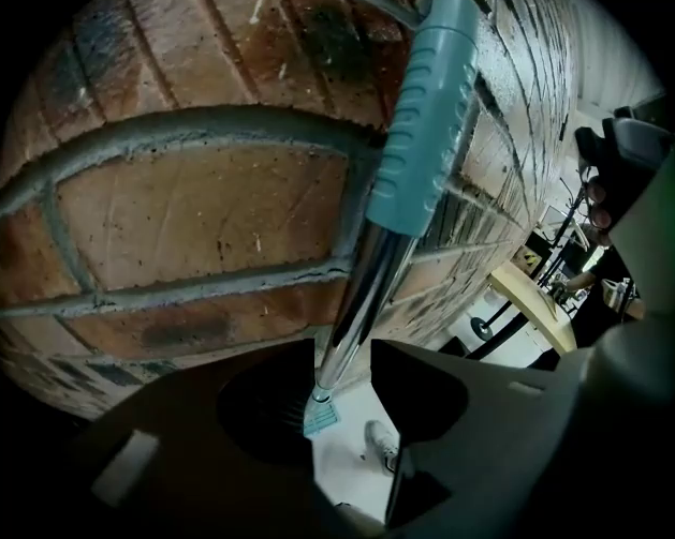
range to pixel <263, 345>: 106 mm
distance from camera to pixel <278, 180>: 46 mm
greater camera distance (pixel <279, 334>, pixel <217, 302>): Pixel <279, 334>
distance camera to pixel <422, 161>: 39 mm
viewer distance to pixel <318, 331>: 126 mm
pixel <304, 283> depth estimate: 83 mm
